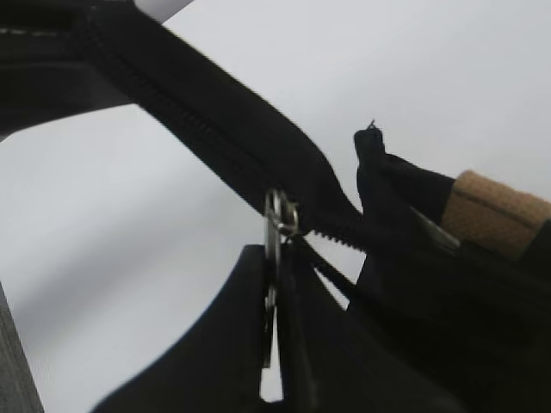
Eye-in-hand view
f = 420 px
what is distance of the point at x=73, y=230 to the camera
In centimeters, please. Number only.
42.5
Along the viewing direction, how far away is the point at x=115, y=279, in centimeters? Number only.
38.5
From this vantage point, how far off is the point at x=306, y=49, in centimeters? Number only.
43.4
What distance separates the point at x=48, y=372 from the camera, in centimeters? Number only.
36.6
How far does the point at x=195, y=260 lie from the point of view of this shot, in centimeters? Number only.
36.8
